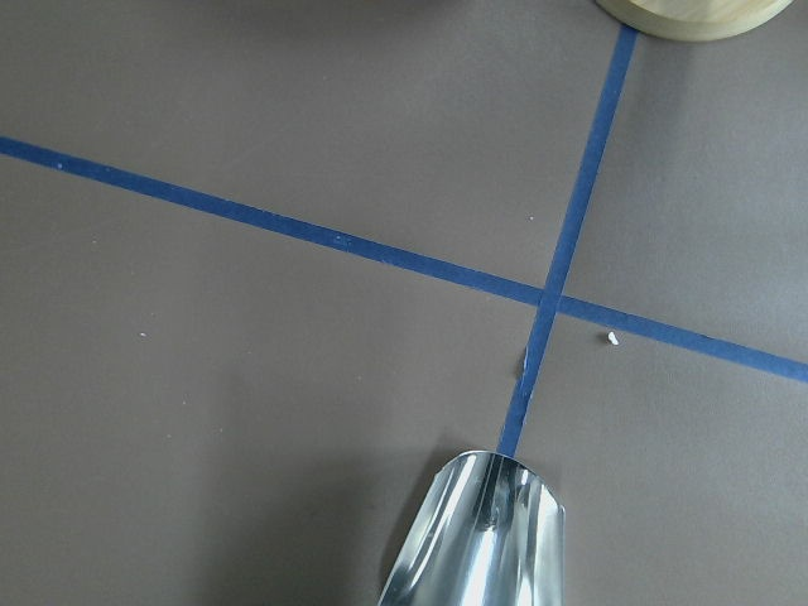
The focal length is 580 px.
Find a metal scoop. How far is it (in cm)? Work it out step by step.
Position in the image: (484, 546)
Edges: (412, 528), (562, 528)
Span in pixels = 562 - 412 = 150 px
Physical span ~ 8.2 cm
Distance = focal length * physical span / span in pixels = 580 * 8.2 / 150 = 31.7 cm
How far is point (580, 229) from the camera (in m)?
0.327
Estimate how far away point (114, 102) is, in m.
0.336
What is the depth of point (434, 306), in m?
0.329
